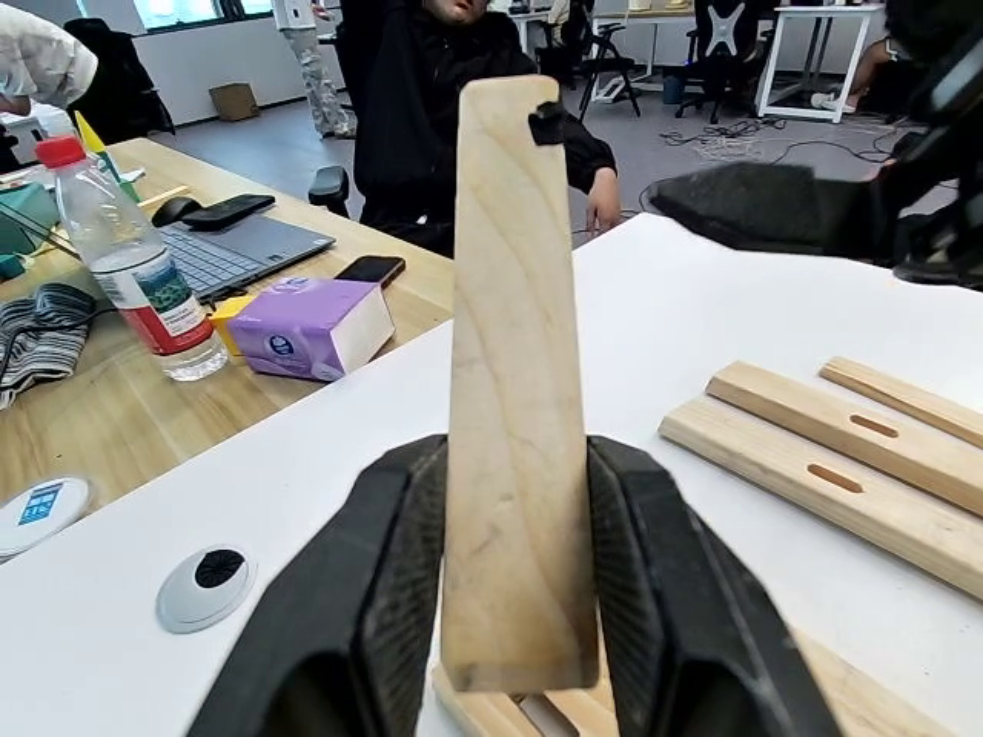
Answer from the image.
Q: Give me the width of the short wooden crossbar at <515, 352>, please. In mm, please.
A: Roughly 26 mm
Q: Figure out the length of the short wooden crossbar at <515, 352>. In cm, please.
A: Roughly 13.7 cm
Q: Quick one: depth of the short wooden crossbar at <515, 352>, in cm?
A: Roughly 9.7 cm
